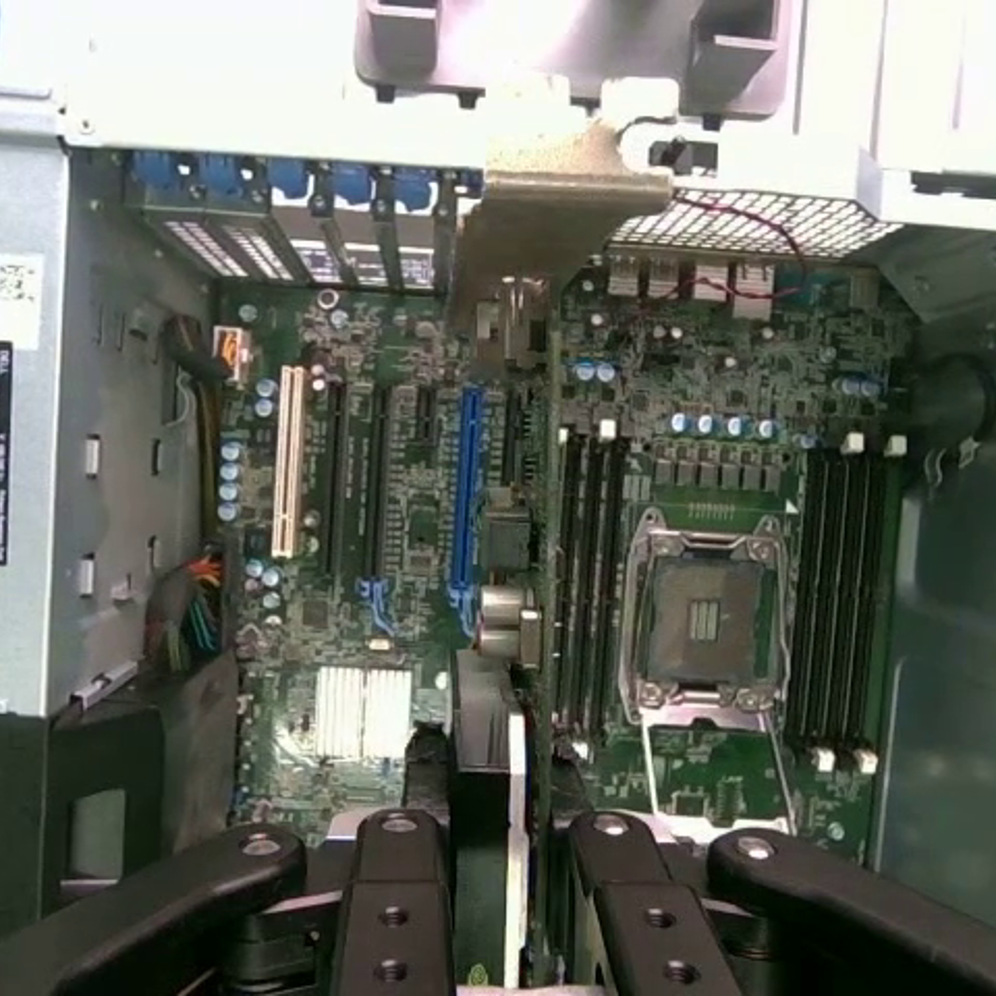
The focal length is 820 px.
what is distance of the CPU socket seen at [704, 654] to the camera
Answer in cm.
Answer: It's roughly 38 cm from the lens.
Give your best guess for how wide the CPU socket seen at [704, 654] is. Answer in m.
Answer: Roughly 0.08 m.
